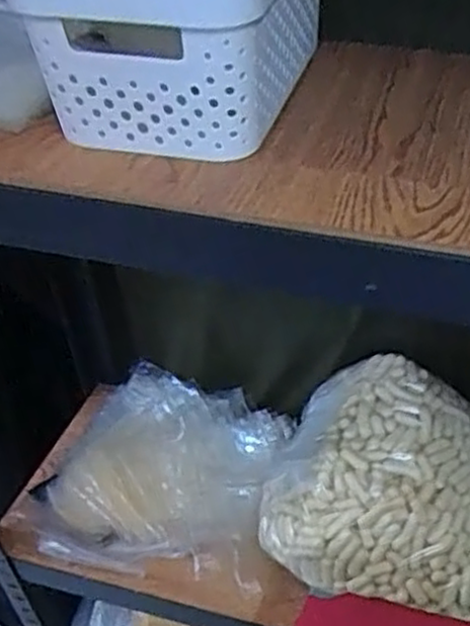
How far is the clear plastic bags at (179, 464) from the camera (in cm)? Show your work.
Opposite edges: (32, 493), (257, 542)
Physical size ≈ 27.7 cm
Apparent size = √((257 − 32)² + (542 − 493)²) = 230 px
Focal length ≈ 750 px
Distance from the camera = focal length × physical size ÷ apparent size = 750 × 27.7 ÷ 230 = 90.3 cm
